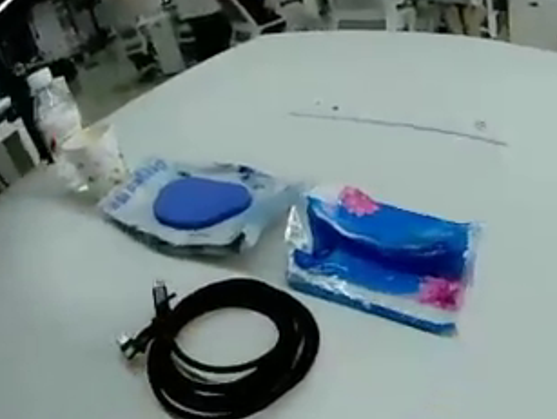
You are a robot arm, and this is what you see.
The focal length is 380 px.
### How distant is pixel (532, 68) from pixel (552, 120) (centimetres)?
28.0 cm

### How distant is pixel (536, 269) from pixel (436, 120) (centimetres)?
26.2 cm

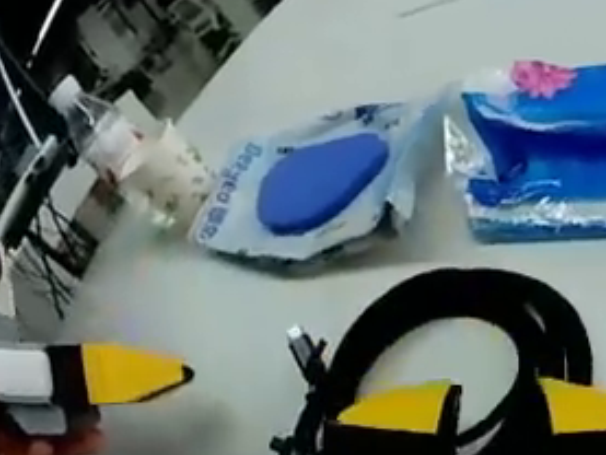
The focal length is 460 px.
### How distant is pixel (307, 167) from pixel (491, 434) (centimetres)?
21.5 cm

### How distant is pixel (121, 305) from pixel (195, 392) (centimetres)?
20.2 cm

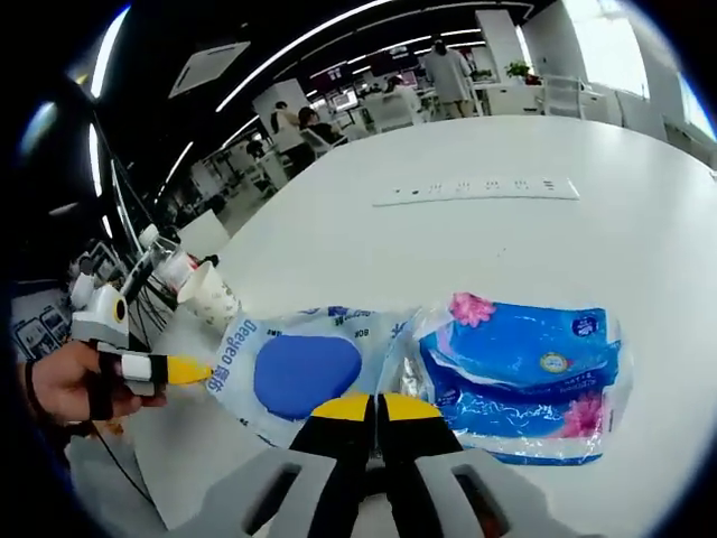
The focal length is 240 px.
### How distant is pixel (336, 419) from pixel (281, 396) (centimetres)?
11.4 cm

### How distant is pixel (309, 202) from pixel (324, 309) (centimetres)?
34.8 cm

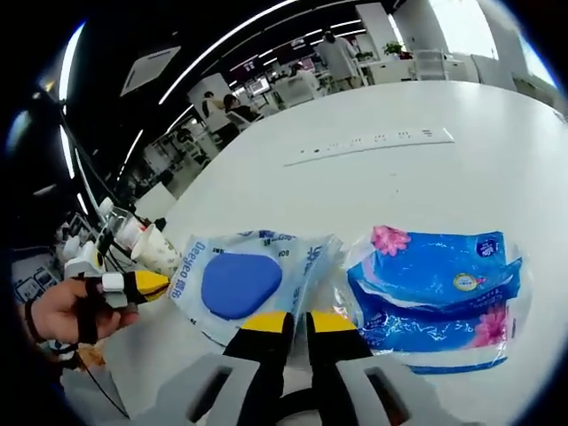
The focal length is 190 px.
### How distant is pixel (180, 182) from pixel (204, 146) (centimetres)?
110.3 cm

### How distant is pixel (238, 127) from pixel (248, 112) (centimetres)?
34.6 cm

